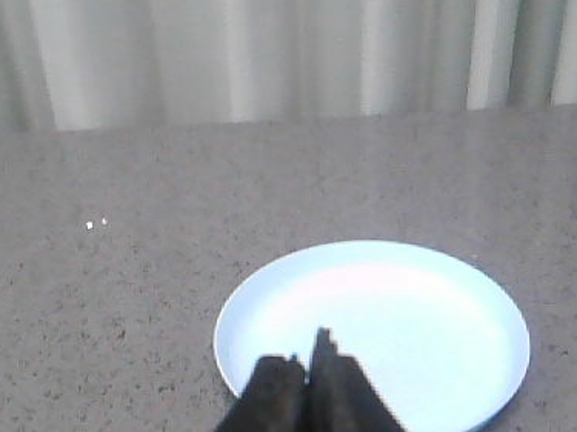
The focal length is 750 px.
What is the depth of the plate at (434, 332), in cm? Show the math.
Real size: about 18.3 cm
Opposite edges: (233, 292), (522, 377)
Size in pixels = sqrt((522 - 233)^2 + (377 - 292)^2) = 301 px
Distance from the camera = focal length * real size / size in pixels = 750 * 18.3 / 301 = 45.6 cm
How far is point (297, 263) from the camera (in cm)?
51.3
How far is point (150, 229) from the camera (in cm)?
58.7
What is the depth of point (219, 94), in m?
0.742
